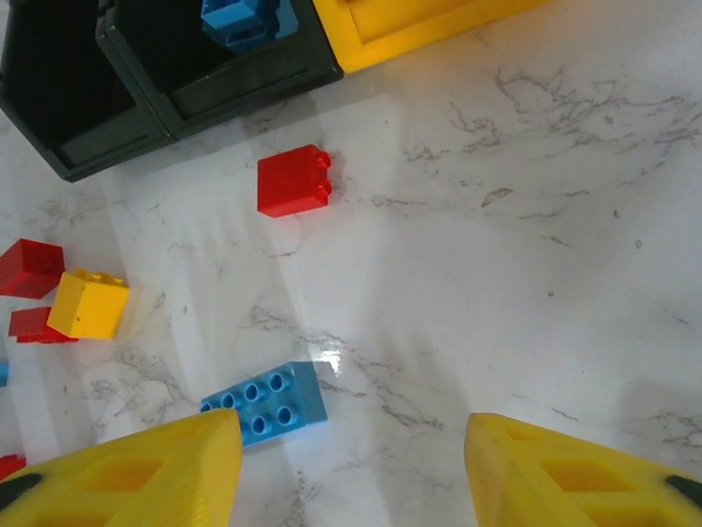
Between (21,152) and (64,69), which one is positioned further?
(21,152)

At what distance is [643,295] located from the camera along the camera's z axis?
164 millimetres

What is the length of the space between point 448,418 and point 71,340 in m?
0.285

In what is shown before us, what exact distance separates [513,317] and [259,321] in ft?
0.456

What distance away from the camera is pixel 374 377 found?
0.209 m

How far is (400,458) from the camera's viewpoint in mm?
196

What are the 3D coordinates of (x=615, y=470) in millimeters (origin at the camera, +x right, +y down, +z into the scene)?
(41, 31, 66)

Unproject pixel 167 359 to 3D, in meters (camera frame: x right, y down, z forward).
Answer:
(-0.119, 0.060, 0.279)

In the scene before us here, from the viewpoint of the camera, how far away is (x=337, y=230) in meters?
0.235

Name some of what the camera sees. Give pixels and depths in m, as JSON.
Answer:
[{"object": "loose red brick", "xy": [293, 179], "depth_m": 0.236}, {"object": "studded blue brick", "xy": [265, 403], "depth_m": 0.213}]

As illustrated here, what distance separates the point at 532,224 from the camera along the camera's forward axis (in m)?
0.188

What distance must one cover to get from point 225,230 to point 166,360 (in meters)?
0.093

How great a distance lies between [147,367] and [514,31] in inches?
11.51

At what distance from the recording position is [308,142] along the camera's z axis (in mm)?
256

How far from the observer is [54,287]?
1.168 feet

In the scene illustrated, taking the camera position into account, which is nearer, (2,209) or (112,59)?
(112,59)

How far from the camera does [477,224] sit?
0.199m

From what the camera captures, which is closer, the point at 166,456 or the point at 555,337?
the point at 166,456
